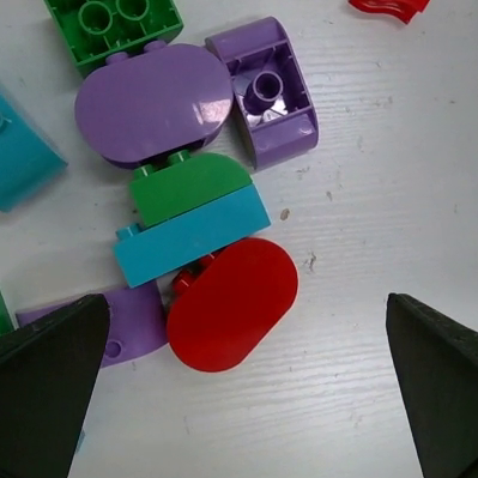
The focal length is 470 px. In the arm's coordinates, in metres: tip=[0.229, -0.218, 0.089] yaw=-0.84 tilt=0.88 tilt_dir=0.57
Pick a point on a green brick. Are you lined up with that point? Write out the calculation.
Green brick: pixel (112, 10)
Spot straight below the gripper: (226, 290)
Error right in the picture ≈ -0.047 m
Error up in the picture ≈ 0.117 m
Picture right, in the arm's axes = (cos(yaw), sin(yaw)) = (cos(-0.84), sin(-0.84)) = (0.667, -0.745)
Picture up, in the arm's axes = (-sin(yaw), cos(yaw)) = (0.745, 0.667)
Move = error right × picture right + error up × picture up = -0.047 × (0.667, -0.745) + 0.117 × (0.745, 0.667) = (0.056, 0.113) m
Goal = tip + move = (0.229, -0.218) + (0.056, 0.113) = (0.285, -0.105) m
Distance to move = √(0.056² + 0.113²) = 0.126 m
Lined up (within 0.02 m)? 0.126 ≥ 0.02, so no
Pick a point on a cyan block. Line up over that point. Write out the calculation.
Cyan block: pixel (191, 237)
Spot straight below the gripper: (226, 290)
Error right in the picture ≈ -0.015 m
Error up in the picture ≈ 0.021 m
Picture right, in the arm's axes = (cos(yaw), sin(yaw)) = (cos(-0.84), sin(-0.84)) = (0.667, -0.745)
Picture up, in the arm's axes = (-sin(yaw), cos(yaw)) = (0.745, 0.667)
Move = error right × picture right + error up × picture up = -0.015 × (0.667, -0.745) + 0.021 × (0.745, 0.667) = (0.006, 0.025) m
Goal = tip + move = (0.229, -0.218) + (0.006, 0.025) = (0.235, -0.193) m
Distance to move = √(0.006² + 0.025²) = 0.026 m
Lined up before the move (within 0.02 m)? 0.026 ≥ 0.02, so no
